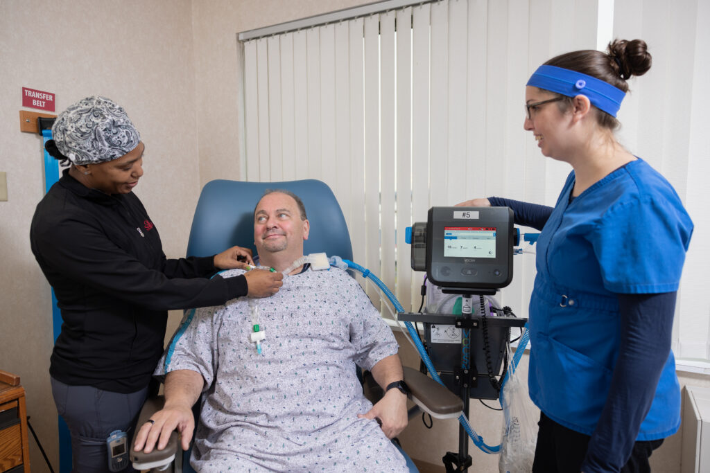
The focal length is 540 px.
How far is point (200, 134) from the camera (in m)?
2.664
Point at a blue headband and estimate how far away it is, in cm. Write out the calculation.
Position in the image: (579, 87)
Edge pixels: (534, 73), (622, 99)
Apparent size = √((622 − 534)² + (99 − 73)²) = 92 px
Real size ≈ 18.1 cm
Distance = focal length × real size / apparent size = 540 × 18.1 / 92 = 106.2 cm
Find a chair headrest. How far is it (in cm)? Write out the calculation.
Position in the image: (238, 210)
Edge pixels: (195, 216), (344, 217)
Apparent size = √((344 − 195)² + (217 − 216)²) = 149 px
Real size ≈ 50.8 cm
Distance = focal length × real size / apparent size = 540 × 50.8 / 149 = 184.1 cm
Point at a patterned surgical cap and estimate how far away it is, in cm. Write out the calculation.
Position in the image: (94, 131)
Edge pixels: (52, 131), (137, 131)
Apparent size = 137 − 52 = 85 px
Real size ≈ 20.7 cm
Distance = focal length × real size / apparent size = 540 × 20.7 / 85 = 131.5 cm
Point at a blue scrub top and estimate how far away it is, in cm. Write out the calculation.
Position in the image: (588, 289)
Edge pixels: (575, 429), (632, 161)
Apparent size = √((632 − 575)² + (429 − 161)²) = 274 px
Real size ≈ 52.2 cm
Distance = focal length × real size / apparent size = 540 × 52.2 / 274 = 102.9 cm
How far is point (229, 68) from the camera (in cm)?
254.8
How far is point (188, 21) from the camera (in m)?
2.598
